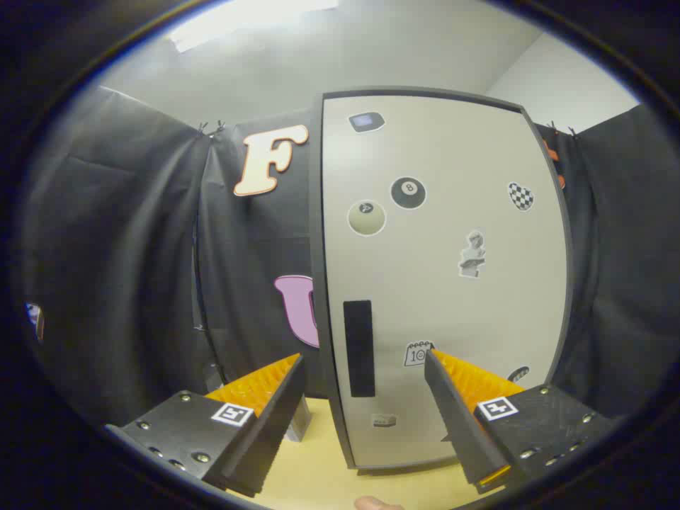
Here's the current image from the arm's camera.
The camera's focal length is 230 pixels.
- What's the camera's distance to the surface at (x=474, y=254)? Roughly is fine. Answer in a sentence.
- Seen from the camera, the surface at (x=474, y=254) lies at a depth of 0.25 m.
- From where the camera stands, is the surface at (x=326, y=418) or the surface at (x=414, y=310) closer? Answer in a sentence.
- Of the surface at (x=326, y=418) and the surface at (x=414, y=310), the one in front from the camera's view is the surface at (x=414, y=310).
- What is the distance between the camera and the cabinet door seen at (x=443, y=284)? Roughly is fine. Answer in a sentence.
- Along the camera's viewing axis, the cabinet door seen at (x=443, y=284) is 0.25 m out.
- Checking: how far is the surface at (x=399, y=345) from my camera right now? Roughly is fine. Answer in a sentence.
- Along the camera's viewing axis, the surface at (x=399, y=345) is 0.25 m out.
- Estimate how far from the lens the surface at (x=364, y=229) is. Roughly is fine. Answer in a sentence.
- The estimated depth of the surface at (x=364, y=229) from the camera is 0.26 m.
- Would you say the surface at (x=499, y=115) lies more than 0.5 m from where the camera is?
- no
